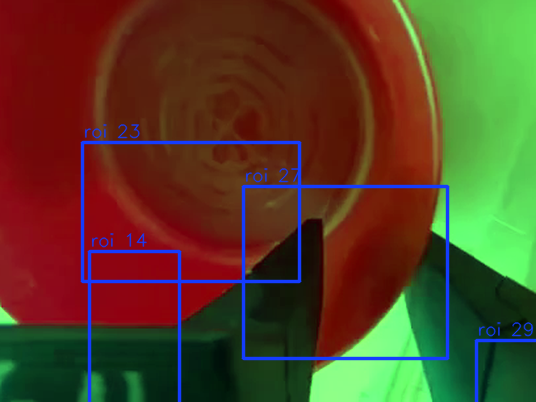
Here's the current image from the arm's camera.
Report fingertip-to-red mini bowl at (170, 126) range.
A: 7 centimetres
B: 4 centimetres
A
